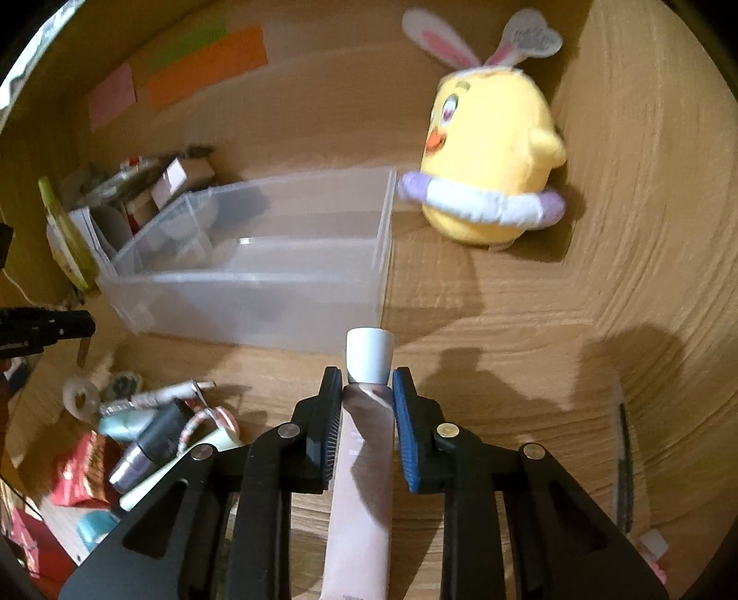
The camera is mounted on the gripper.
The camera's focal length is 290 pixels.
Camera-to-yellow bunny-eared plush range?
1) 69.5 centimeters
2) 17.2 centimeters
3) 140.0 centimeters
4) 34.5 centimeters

2

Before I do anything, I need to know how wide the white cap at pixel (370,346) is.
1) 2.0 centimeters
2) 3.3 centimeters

1

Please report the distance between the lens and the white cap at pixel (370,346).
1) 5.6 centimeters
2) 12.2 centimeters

2

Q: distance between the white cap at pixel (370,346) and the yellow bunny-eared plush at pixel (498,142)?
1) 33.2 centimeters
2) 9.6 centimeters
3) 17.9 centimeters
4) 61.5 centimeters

3

